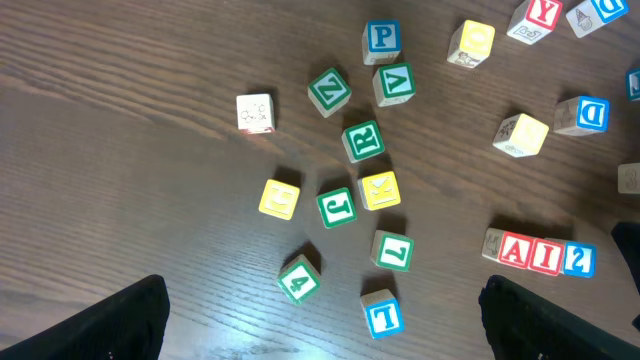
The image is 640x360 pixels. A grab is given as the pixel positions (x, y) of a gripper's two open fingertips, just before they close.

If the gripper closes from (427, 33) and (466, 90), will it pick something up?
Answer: No

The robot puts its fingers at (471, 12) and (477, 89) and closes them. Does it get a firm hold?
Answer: Yes

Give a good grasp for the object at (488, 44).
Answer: [[445, 21], [484, 77]]

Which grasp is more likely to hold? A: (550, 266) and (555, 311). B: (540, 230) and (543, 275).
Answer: B

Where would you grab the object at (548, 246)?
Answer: [[527, 278], [534, 226]]

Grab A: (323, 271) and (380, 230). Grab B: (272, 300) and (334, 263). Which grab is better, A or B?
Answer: B

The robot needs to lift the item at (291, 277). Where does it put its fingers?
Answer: [[276, 292], [322, 258]]

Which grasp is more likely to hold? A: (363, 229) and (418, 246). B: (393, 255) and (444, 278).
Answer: A

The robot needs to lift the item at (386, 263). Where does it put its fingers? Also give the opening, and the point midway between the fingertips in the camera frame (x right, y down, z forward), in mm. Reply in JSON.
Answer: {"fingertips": [[362, 241], [415, 253]], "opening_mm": 53, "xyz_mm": [64, 65, 313]}

